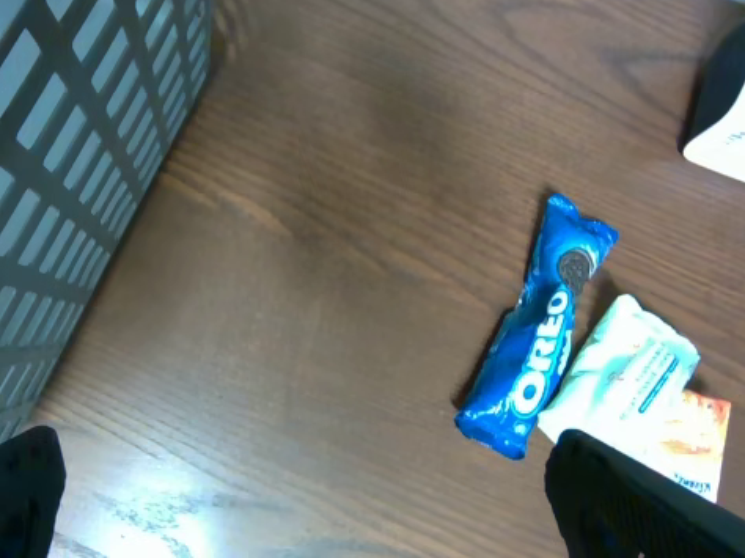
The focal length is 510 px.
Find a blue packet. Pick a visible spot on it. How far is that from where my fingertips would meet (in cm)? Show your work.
Where the fingertips would meet: pixel (296, 457), depth: about 9.5 cm
Blue packet: pixel (524, 368), depth: about 34.2 cm
Forward = object depth - fingertip depth = 34.2 - 9.5 = 24.7 cm
Right of the fingertips: about 15.0 cm
Down from the fingertips: about 2.8 cm
Straight-line distance = sqrt(forward^2 + right^2 + down^2) = sqrt(24.7^2 + 15.0^2 + 2.8^2) = 29.0 cm
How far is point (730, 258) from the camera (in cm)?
41.5
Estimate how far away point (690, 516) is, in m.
0.064
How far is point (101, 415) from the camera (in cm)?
34.9
